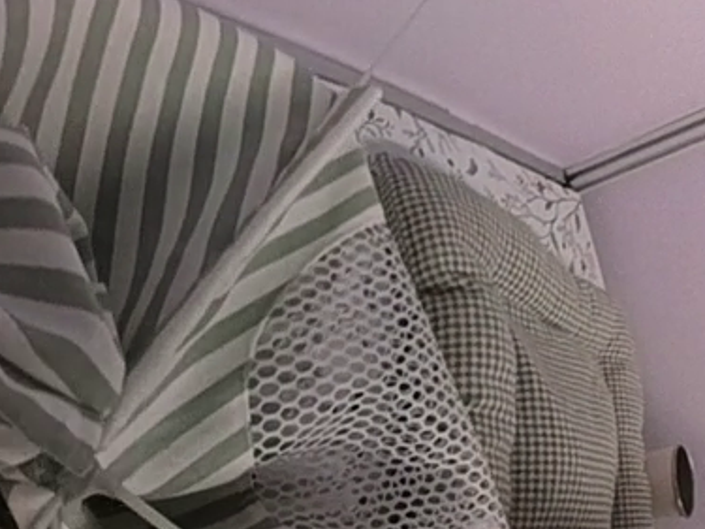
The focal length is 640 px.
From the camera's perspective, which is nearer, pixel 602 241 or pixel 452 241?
pixel 452 241

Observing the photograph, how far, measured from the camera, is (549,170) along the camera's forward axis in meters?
0.794

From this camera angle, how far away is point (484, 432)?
0.360 metres

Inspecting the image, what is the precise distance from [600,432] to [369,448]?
336 millimetres

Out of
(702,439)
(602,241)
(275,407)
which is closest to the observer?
(275,407)

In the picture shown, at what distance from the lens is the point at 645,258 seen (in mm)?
779

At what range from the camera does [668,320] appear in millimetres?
748

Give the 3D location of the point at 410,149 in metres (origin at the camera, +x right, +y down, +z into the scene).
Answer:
(0.047, -0.093, 0.516)

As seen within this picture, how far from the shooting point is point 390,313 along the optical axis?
0.676 feet

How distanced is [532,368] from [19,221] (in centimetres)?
37.6

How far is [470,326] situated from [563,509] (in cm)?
14.7

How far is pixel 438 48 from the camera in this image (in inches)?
20.42

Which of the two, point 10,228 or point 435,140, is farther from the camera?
point 435,140

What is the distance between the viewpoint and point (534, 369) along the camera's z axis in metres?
0.437

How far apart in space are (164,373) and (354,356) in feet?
0.194

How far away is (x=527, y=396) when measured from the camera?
1.395 feet

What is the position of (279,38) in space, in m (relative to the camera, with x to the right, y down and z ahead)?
(-0.054, -0.170, 0.462)

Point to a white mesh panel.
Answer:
(361, 403)
